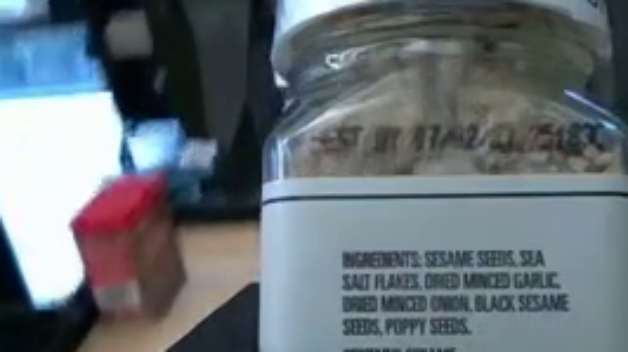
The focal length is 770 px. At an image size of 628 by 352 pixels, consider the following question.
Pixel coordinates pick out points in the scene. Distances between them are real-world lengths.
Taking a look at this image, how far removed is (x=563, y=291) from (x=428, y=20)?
0.033m

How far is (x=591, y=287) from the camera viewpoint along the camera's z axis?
7.9 cm

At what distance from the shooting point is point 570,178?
0.268 ft

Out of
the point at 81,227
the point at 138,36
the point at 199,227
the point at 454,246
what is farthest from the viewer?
the point at 199,227

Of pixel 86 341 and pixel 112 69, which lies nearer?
pixel 112 69

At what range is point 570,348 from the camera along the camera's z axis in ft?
0.253

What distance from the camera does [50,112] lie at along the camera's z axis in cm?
361.3

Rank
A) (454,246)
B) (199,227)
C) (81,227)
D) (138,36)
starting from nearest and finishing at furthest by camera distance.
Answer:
1. (454,246)
2. (138,36)
3. (81,227)
4. (199,227)

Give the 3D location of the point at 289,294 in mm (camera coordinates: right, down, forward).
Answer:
(-3, 13, 83)

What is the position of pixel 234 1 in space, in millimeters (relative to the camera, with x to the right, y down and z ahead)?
(-17, -38, 168)

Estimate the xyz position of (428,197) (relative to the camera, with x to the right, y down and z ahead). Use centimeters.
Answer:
(1.2, 0.2, 8.2)

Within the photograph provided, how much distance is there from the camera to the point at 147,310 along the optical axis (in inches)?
20.07

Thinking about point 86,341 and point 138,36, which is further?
point 86,341

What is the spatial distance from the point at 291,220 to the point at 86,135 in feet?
10.875

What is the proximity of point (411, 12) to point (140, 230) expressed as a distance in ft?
1.416

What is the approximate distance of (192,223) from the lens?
24.86 inches

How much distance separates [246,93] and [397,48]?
6.2 centimetres

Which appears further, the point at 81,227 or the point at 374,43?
the point at 81,227

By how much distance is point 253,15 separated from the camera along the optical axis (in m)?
0.167

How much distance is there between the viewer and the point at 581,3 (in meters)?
0.088

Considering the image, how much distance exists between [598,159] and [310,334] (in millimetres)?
37

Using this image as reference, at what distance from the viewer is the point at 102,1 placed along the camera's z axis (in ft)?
0.673
